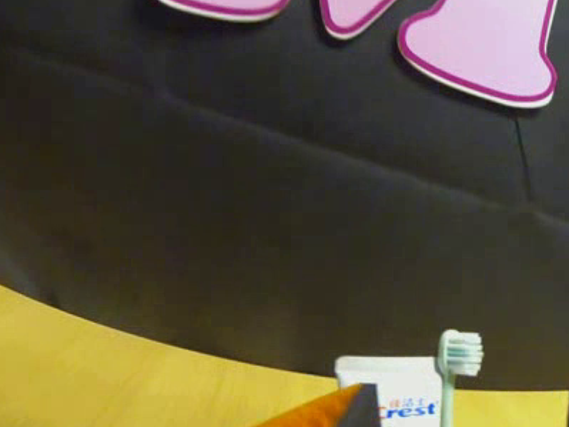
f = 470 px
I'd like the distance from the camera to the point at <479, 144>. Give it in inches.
14 inches.
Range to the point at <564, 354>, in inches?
17 inches.
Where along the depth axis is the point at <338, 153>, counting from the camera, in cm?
37 centimeters.
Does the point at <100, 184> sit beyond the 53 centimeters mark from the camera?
No.
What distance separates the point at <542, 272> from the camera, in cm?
39 centimeters.
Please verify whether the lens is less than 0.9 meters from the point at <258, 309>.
Yes.
